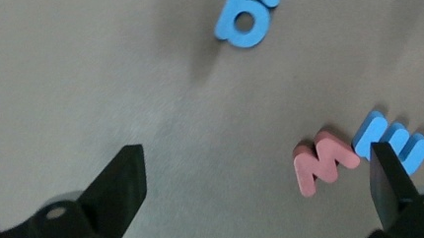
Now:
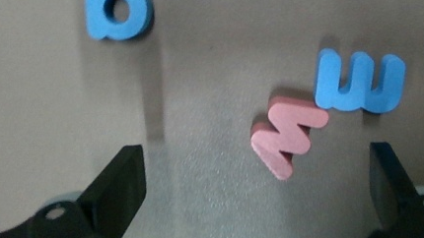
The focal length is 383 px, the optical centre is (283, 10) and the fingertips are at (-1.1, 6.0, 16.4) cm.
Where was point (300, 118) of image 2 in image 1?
[338, 156]
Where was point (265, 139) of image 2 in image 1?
[306, 161]
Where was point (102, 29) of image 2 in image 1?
[226, 32]
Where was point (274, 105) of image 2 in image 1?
[324, 139]
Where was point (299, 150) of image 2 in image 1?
[327, 179]
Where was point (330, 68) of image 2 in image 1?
[376, 128]
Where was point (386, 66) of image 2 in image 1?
[416, 142]
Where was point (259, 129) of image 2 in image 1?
[304, 152]
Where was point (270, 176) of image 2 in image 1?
[296, 190]
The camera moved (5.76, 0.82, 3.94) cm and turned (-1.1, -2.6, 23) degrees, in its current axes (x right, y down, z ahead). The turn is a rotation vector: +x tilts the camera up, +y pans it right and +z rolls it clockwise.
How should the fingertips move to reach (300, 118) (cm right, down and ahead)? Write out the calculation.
In image 1: (338, 156)
Lens distortion: small
Without the rotation = (338, 156) rotated by (1.1, 2.6, -23) degrees = (407, 113)
Shift in x = 407 - 300 = 107 px
Pixels from centre = 407 - 283 = 124 px
Depth = (focal length * move right - pixels from centre * move ahead) / shift = (383 * 5.76 - 124 * 3.94) / 107 = (2206.08 - 488.56) / 107 = 1717.52 / 107 = 16.1 cm
Right of the camera = (x - centre x) * depth / focal length = (300 - 283) * 16.1 / 383 = 0.7 cm
Down from the camera = (y - centre y) * depth / focal length = (118 - 10) * 16.1 / 383 = 4.5 cm
From the fingertips = (right, down, depth) - fingertips = (0.7, 4.5, 16.1) - (-1.1, 6.0, 16.4) = (1.8, -1.5, -0.3) cm
Between the fingers? maybe
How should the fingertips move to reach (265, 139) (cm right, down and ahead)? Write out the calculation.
In image 1: (306, 161)
Lens distortion: small
Without the rotation = (306, 161) rotated by (1.1, 2.6, -23) degrees = (379, 129)
Shift in x = 379 - 265 = 114 px
Pixels from centre = 379 - 283 = 96 px
Depth = (focal length * move right - pixels from centre * move ahead) / shift = (383 * 5.76 - 96 * 3.94) / 114 = (2206.08 - 378.24) / 114 = 1827.84 / 114 = 16.0 cm
Right of the camera = (x - centre x) * depth / focal length = (265 - 283) * 16.0 / 383 = -0.8 cm
Down from the camera = (y - centre y) * depth / focal length = (139 - 10) * 16.0 / 383 = 5.4 cm
From the fingertips = (right, down, depth) - fingertips = (-0.8, 5.4, 16.0) - (-1.1, 6.0, 16.4) = (0.3, -0.6, -0.4) cm
Between the fingers? yes
